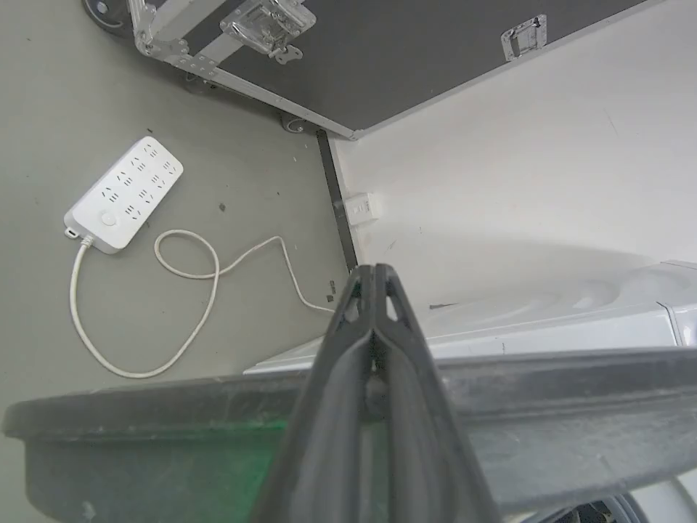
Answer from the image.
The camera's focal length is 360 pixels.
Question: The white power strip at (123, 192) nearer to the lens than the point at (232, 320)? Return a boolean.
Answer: true

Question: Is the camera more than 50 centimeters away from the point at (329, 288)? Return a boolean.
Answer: true

